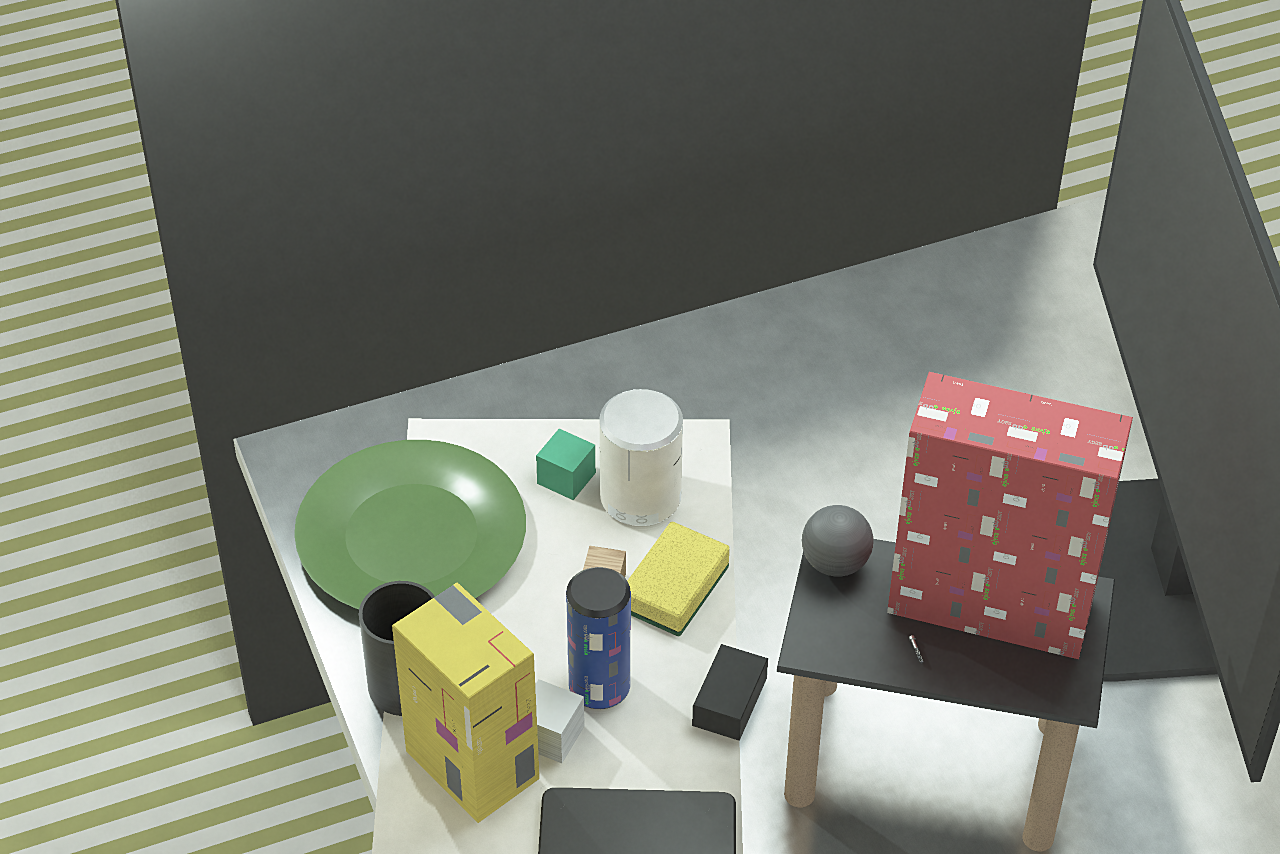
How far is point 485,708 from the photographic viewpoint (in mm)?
1976

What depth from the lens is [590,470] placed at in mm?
2321

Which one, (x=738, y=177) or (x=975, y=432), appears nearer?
(x=975, y=432)

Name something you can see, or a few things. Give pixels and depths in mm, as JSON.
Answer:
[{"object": "can", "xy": [640, 457], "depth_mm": 2218}]

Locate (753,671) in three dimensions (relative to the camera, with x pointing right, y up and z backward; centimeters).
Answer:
(9.6, -20.7, -214.5)

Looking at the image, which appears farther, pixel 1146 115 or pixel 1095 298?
pixel 1095 298

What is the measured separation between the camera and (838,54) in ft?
8.336

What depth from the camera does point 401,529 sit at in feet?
7.491

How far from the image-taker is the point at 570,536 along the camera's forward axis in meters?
2.284

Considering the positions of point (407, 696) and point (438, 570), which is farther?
point (438, 570)

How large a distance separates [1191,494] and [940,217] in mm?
754

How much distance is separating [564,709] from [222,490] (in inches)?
26.93

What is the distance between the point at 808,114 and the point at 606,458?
20.75 inches

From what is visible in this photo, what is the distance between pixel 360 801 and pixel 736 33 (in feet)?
3.277

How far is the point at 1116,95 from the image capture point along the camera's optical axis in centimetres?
372.1

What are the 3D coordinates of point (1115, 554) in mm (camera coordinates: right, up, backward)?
(425, -114, -2260)

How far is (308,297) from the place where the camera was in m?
2.501

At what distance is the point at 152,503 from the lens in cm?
318.2
